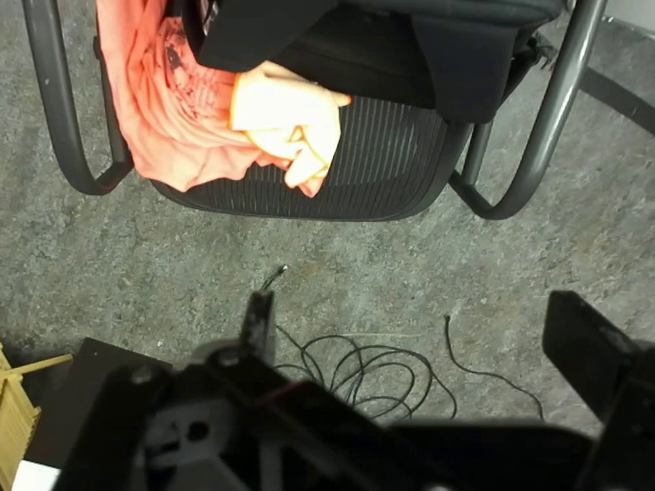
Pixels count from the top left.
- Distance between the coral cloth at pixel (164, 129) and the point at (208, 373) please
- ~0.663 m
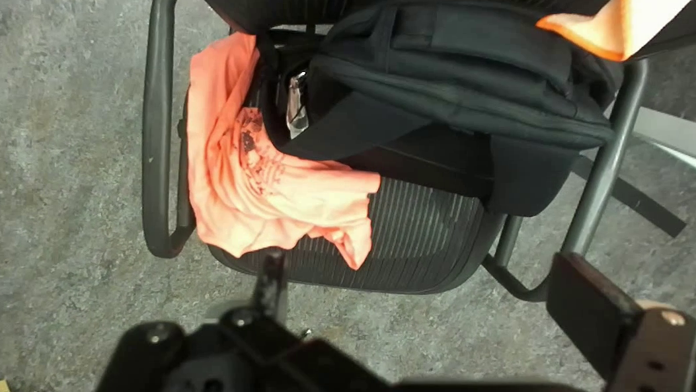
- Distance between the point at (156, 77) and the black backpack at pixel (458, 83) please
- ~0.338 m
